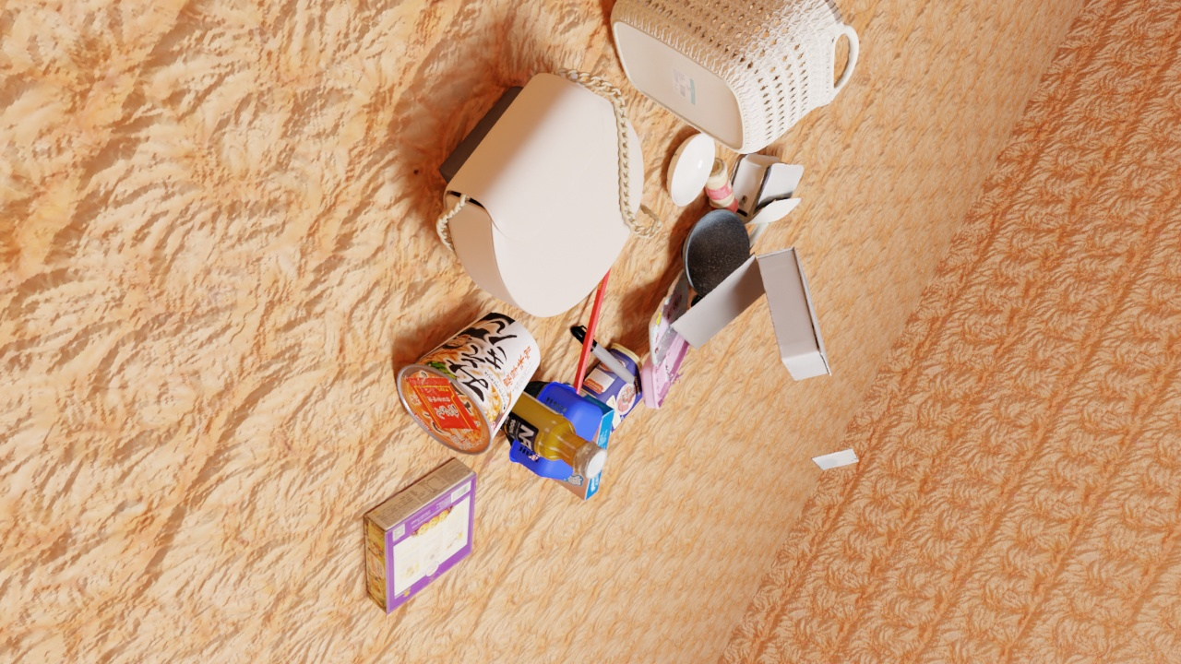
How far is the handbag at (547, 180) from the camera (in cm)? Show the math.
Opposite edges: (455, 255), (622, 99)
True size ≈ 22.2 cm
Size in the image = √((622 − 455)² + (255 − 99)²) = 229 px
Focal length ≈ 850 px
Distance from the camera = focal length × true size / size in the image = 850 × 22.2 / 229 = 82.4 cm
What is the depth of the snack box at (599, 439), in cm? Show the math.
Opposite edges: (603, 403), (578, 496)
True size ≈ 13.8 cm
Size in the image = √((603 − 578)² + (496 − 403)²) = 96 px
Distance from the camera = focal length × true size / size in the image = 850 × 13.8 / 96 = 122.2 cm
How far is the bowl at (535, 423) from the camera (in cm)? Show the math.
Opposite edges: (508, 415), (576, 449)
True size ≈ 9.9 cm
Size in the image = √((576 − 508)² + (449 − 415)²) = 76 px
Distance from the camera = focal length × true size / size in the image = 850 × 9.9 / 76 = 110.7 cm
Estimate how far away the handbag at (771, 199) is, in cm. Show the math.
Opposite edges: (754, 153), (754, 244)
True size ≈ 14.8 cm
Size in the image = 244 − 153 = 91 px
Distance from the camera = focal length × true size / size in the image = 850 × 14.8 / 91 = 138.2 cm
